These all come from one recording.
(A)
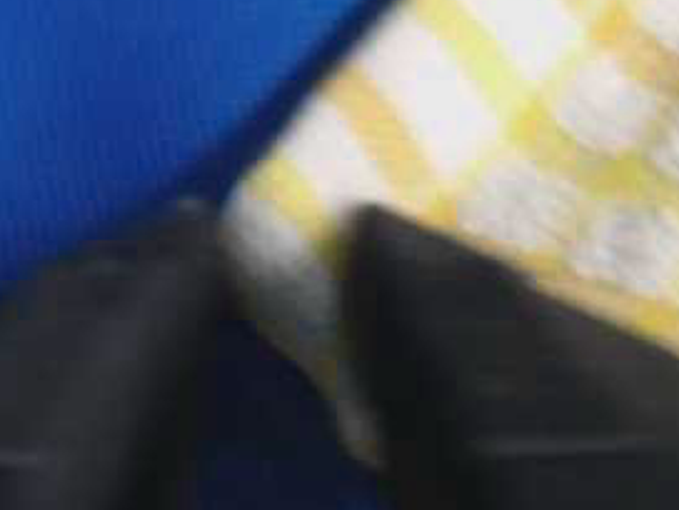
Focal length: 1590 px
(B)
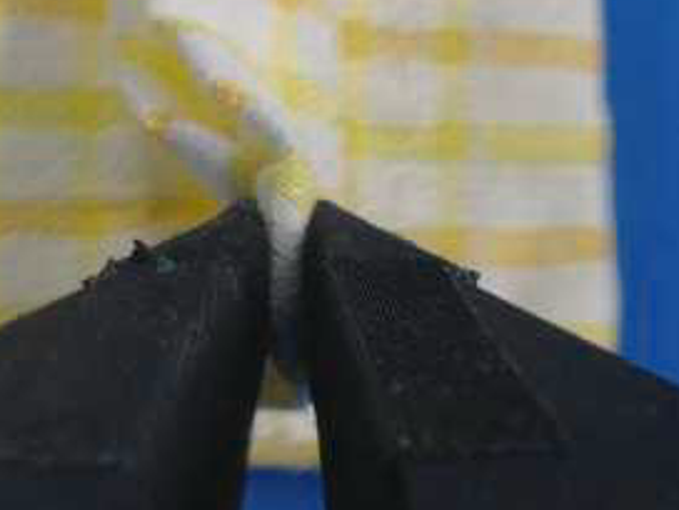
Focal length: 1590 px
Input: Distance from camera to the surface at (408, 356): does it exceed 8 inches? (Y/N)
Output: N
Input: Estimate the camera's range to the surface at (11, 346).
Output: 3.8 inches
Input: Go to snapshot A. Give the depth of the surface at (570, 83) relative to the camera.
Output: 7.0 inches
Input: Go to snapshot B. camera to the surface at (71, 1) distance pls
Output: 7.7 inches
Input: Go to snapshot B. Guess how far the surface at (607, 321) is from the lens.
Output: 7.8 inches
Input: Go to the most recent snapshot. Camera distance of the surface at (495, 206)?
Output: 7.9 inches
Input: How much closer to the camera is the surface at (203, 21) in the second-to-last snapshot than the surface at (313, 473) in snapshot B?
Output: 1.3 inches
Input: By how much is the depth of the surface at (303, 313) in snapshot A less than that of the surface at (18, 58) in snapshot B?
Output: 1.1 inches
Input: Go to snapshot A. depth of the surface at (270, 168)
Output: 6.6 inches
